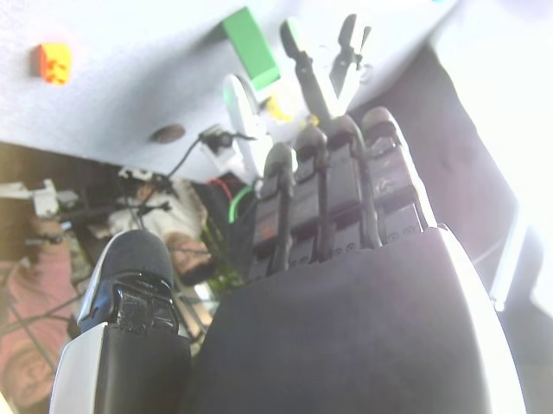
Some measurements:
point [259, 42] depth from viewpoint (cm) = 27.3
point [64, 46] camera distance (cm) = 20.5
